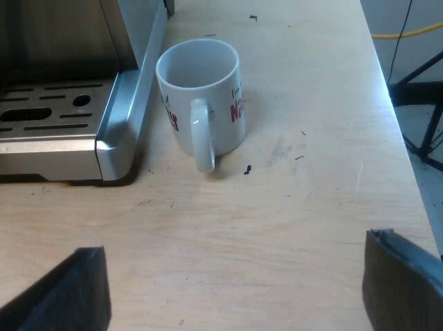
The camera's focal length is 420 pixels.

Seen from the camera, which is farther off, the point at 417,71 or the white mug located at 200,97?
the point at 417,71

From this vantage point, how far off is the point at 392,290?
about 9.2 cm

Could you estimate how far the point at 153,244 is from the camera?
about 39.2 cm

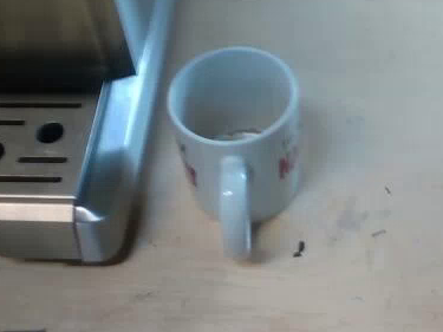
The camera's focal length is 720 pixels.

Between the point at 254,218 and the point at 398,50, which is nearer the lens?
the point at 254,218

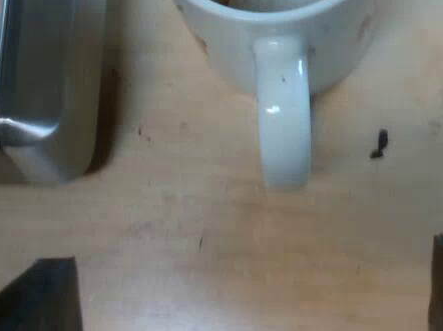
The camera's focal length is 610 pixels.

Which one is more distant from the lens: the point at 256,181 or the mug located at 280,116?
the point at 256,181

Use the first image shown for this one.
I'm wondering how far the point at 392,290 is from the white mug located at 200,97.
about 31.9 cm

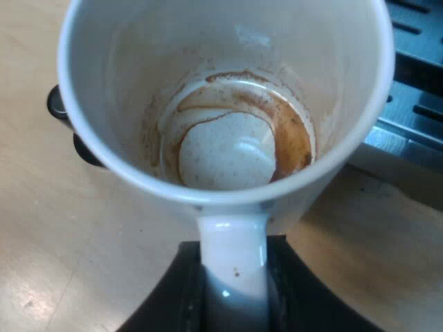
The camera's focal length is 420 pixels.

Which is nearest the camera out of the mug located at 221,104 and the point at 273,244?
the point at 273,244

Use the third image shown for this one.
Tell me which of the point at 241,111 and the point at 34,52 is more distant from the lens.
the point at 241,111

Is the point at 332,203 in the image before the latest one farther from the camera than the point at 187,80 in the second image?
no

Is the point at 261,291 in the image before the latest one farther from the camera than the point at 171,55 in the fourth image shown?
yes

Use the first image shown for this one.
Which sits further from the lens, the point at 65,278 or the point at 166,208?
the point at 166,208

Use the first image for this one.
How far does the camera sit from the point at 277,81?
about 53.2 cm

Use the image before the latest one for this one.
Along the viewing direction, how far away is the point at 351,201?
about 25.9 cm

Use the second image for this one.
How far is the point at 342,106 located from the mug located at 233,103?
about 9.9 cm

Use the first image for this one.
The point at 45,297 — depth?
about 8.0 cm

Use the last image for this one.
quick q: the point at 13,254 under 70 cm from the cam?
yes

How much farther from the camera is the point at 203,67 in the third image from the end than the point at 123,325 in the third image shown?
21.8 cm

